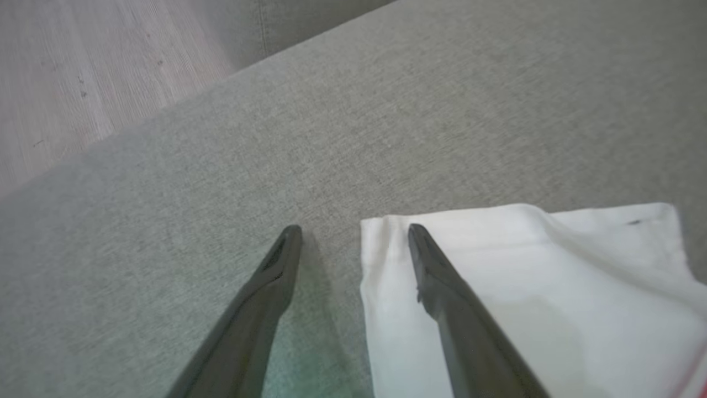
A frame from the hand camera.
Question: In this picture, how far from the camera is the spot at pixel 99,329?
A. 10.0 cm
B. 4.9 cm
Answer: A. 10.0 cm

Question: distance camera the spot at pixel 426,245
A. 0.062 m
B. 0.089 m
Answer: B. 0.089 m

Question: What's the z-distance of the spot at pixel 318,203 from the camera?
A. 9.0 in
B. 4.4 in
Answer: B. 4.4 in

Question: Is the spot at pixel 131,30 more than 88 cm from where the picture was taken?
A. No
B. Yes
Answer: A. No

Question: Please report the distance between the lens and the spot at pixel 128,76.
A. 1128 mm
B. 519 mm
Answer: B. 519 mm

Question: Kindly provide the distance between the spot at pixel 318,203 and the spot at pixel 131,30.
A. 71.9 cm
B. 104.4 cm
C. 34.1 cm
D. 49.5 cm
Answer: A. 71.9 cm

